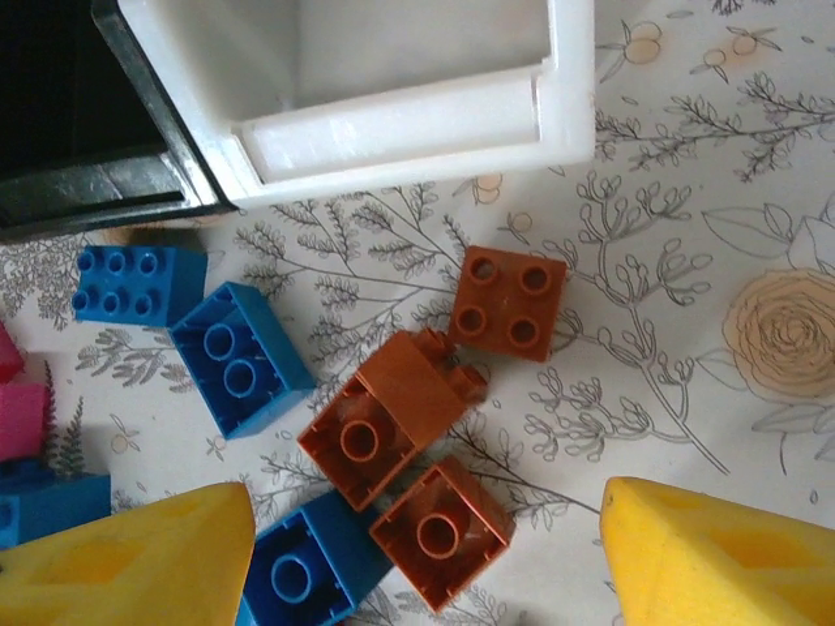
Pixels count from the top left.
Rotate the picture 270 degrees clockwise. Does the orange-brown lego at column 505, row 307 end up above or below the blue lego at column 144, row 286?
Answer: above
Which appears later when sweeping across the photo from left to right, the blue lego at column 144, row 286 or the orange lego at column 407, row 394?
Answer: the orange lego
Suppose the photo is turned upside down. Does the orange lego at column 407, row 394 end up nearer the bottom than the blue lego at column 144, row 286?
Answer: no
